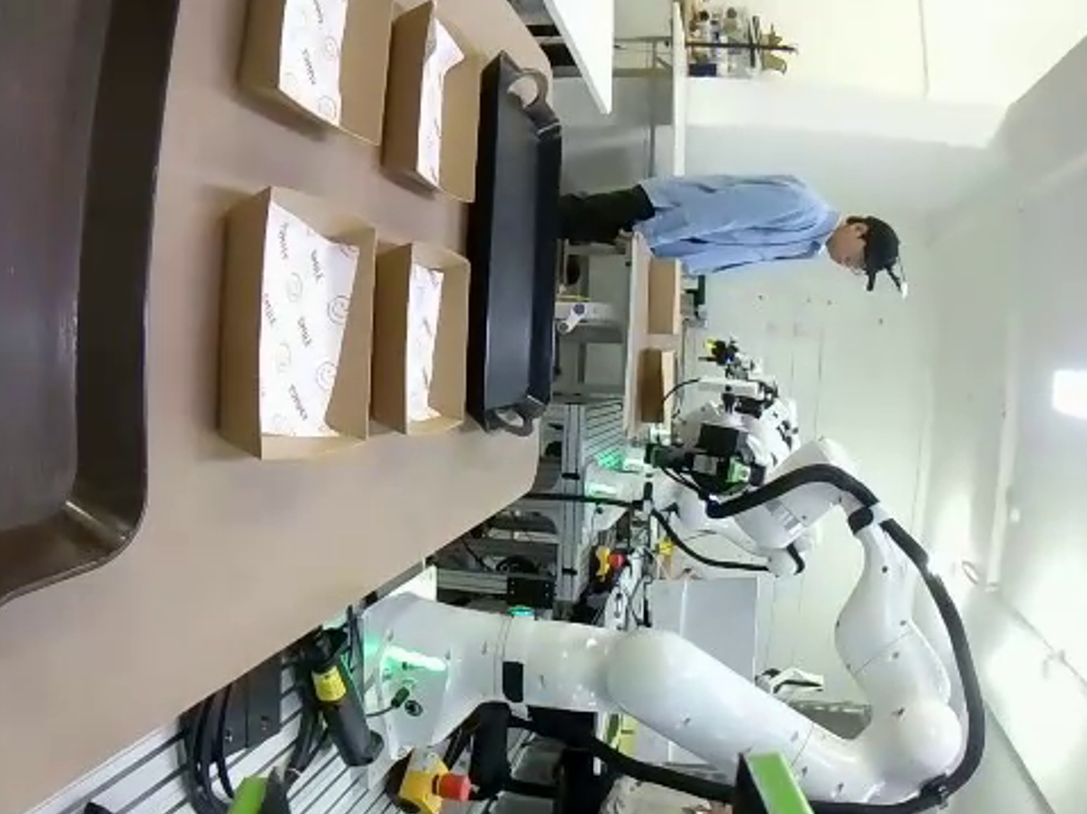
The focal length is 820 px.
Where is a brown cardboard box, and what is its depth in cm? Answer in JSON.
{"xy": [394, 264], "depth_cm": 58.1}
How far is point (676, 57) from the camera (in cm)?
377.9
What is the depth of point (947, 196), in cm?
435.1
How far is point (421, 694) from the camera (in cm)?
100.1
